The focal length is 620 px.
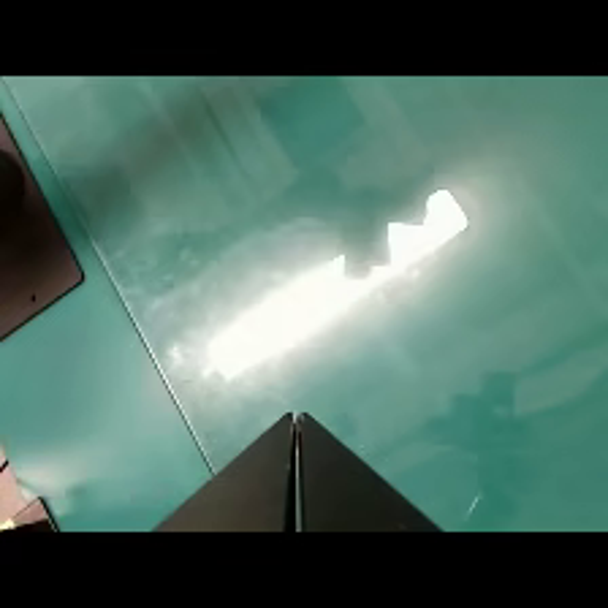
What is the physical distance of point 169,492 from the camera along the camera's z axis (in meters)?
0.552

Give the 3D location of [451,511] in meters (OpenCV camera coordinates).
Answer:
(0.143, 0.132, 0.473)

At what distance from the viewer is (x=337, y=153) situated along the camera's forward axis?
20.39 inches

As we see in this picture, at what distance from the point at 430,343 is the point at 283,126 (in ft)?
0.734

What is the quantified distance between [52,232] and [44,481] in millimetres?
241

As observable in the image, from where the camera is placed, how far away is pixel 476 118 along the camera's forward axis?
483 mm

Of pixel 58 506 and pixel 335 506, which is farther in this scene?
pixel 58 506

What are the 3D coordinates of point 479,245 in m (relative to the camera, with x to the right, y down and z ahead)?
(0.165, -0.071, 0.477)

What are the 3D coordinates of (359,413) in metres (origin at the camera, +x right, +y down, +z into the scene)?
(0.077, 0.061, 0.501)

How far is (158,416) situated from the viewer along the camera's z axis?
0.560 meters

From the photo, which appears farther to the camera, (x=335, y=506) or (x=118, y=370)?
(x=118, y=370)

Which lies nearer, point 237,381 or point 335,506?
point 335,506

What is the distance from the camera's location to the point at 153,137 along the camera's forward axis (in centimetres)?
57.8

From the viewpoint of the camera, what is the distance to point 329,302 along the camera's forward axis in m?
0.513

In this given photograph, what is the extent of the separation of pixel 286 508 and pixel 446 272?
40.4 cm

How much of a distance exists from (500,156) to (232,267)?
23.3 centimetres

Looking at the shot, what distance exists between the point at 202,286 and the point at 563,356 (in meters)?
0.296

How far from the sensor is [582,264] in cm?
45.2

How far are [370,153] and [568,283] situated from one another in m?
0.183

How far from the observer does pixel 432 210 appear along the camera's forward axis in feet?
1.605

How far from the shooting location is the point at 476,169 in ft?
1.575
